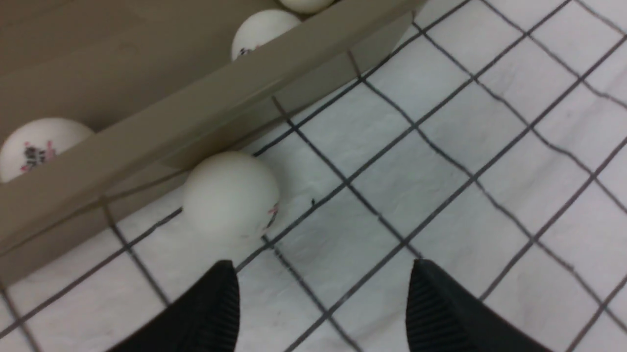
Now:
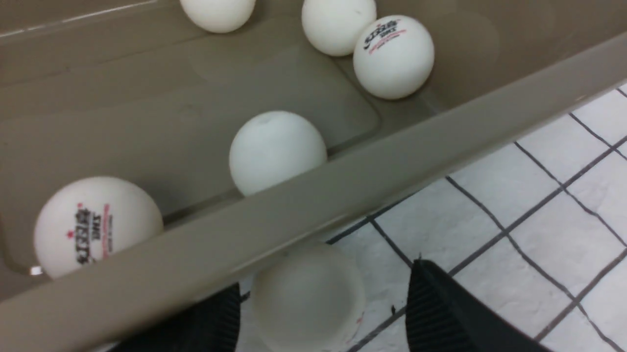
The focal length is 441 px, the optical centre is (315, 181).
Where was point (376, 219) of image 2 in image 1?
[300, 128]
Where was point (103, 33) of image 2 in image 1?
out of view
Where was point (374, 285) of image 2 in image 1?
[298, 184]
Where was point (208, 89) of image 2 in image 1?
[138, 26]
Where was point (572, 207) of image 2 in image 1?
[481, 95]
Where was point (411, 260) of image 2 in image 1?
[330, 159]
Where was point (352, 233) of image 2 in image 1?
[278, 143]
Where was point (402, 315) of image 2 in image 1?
[322, 205]
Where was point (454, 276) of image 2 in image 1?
[368, 169]
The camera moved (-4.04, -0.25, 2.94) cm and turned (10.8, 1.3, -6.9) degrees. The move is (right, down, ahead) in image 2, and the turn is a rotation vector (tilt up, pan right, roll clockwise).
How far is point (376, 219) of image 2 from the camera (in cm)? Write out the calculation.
Same point in image 1: (300, 128)
Lens distortion: small
Corrected for the turn = (300, 128) rotated by (-10.8, -1.3, 6.9) degrees = (292, 209)
Disparity in x = 292 - 376 = -84 px
Pixels from centre = 292 - 315 = -23 px
Depth = (focal length * move right - pixels from centre * move ahead) / disparity = (441 * (-4.04) - (-23) * 2.94) / (-84) = (-1781.64 - (-67.62)) / (-84) = -1714.02 / (-84) = 20.4 cm
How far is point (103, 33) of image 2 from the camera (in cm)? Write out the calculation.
Same point in image 1: out of view, so can't triangulate
Depth by eye ≈ 23.5 cm
